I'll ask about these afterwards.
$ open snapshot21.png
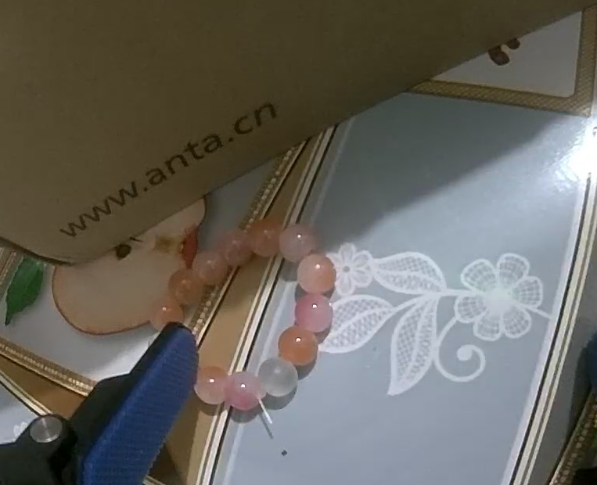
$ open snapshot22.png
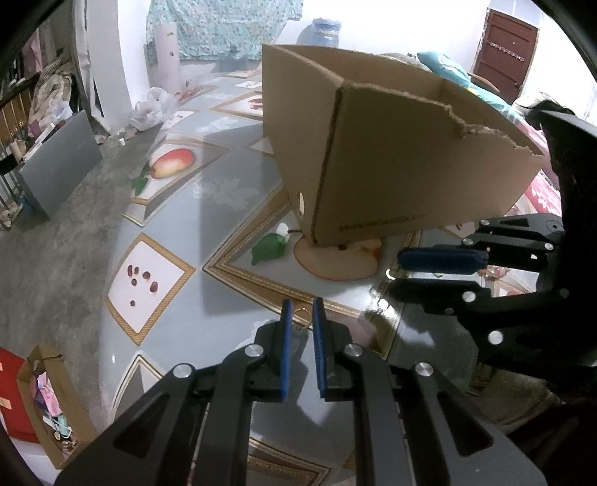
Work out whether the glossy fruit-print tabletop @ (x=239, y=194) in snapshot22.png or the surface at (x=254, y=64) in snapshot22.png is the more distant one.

the surface at (x=254, y=64) in snapshot22.png

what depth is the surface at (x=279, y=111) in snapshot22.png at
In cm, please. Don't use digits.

seventeen centimetres

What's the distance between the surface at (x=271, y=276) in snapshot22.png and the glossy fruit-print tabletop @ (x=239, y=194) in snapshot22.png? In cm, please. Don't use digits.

nine centimetres

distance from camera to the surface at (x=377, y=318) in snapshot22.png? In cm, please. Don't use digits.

fourteen centimetres

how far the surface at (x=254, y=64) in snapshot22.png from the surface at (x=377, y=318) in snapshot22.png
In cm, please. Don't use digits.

two hundred twenty-three centimetres

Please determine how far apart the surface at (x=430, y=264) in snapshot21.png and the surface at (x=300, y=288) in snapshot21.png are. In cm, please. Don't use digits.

four centimetres

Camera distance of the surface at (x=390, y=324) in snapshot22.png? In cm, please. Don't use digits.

fourteen centimetres

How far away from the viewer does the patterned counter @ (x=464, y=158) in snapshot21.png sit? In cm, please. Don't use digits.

thirteen centimetres

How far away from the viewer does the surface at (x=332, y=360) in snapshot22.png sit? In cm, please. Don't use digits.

eight centimetres

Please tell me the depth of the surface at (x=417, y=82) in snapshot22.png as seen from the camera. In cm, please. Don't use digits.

twenty-five centimetres

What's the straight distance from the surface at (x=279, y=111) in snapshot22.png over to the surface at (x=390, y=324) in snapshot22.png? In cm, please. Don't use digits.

nineteen centimetres

